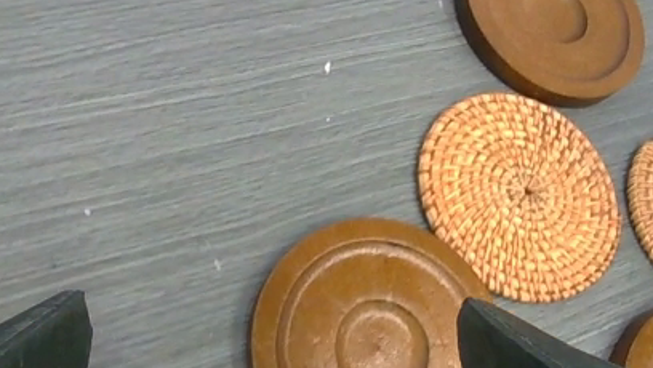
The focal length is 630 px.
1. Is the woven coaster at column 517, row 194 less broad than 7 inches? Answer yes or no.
Yes.
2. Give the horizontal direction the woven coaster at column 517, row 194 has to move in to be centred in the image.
Left.
